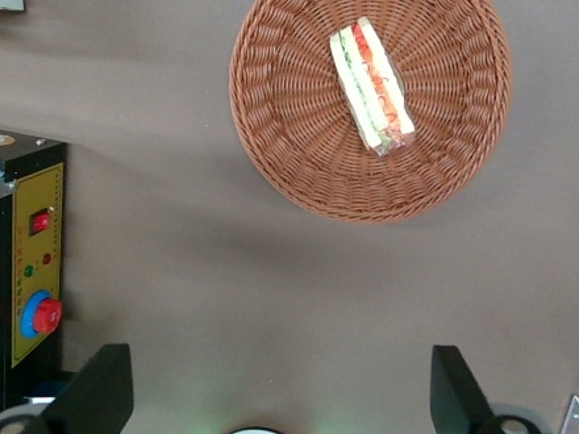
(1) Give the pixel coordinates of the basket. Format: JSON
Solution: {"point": [294, 144]}
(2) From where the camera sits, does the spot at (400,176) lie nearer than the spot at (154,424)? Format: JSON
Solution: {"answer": true}
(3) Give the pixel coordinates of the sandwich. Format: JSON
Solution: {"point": [373, 90]}
